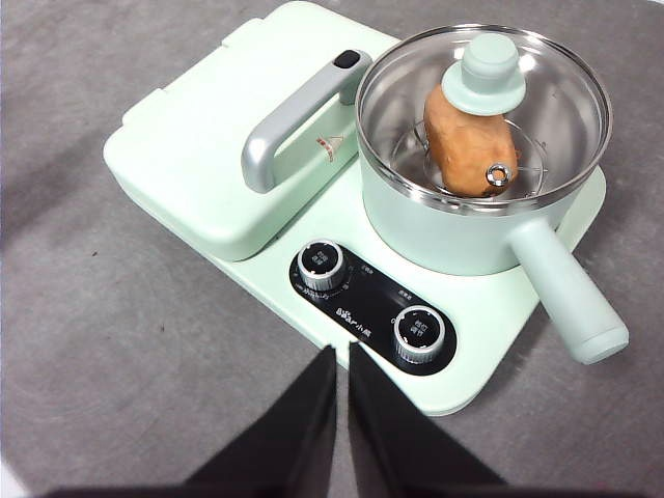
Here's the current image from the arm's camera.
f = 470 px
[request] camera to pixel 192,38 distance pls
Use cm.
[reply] Approx. 59.4 centimetres.
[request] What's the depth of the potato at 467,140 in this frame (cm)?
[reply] Approx. 29.9 centimetres.
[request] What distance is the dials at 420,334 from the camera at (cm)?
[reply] Approx. 30.1 centimetres.
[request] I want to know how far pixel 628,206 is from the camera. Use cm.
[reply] Approx. 42.3 centimetres.
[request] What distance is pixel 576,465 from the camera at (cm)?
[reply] Approx. 32.3 centimetres.
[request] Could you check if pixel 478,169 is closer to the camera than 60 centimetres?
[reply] Yes.
